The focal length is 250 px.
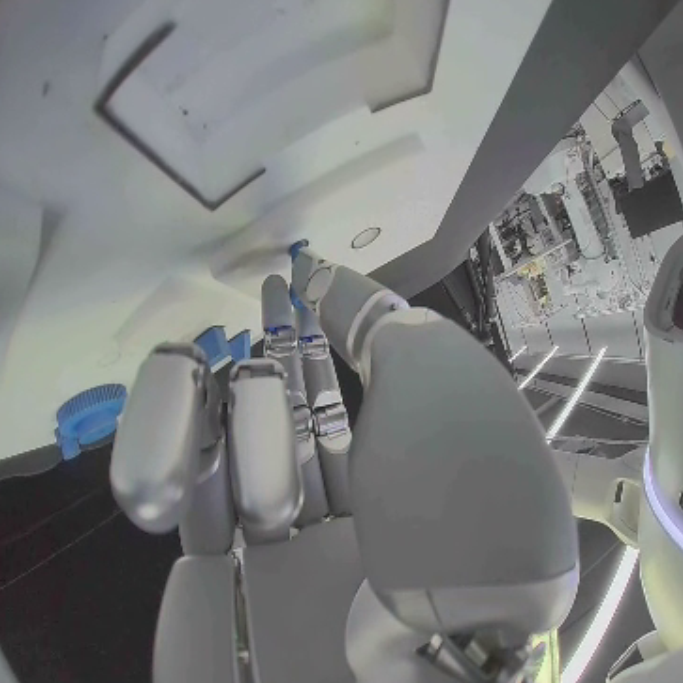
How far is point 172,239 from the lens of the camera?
0.085 m

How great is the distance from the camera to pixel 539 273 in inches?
107.33

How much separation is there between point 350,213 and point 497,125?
10.1 centimetres

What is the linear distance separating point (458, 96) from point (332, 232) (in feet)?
0.288

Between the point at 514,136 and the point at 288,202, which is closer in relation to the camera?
the point at 288,202

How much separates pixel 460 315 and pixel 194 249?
694 millimetres

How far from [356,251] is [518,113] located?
0.450 feet

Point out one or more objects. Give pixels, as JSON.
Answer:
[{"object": "blue gear", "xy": [91, 418]}]

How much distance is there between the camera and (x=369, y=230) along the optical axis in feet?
0.552

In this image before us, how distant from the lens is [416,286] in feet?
1.816

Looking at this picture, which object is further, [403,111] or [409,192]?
[409,192]

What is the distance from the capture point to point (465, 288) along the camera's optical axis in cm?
68.9

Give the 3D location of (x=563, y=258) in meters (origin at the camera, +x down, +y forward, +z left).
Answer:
(-0.921, 2.396, -2.794)

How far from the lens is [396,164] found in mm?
114

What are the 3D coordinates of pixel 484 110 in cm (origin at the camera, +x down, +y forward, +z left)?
(-9.8, 9.8, -7.0)

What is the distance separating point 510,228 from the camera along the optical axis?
2948 millimetres

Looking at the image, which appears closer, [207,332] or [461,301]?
[207,332]

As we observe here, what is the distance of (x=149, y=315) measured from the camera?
0.367 ft
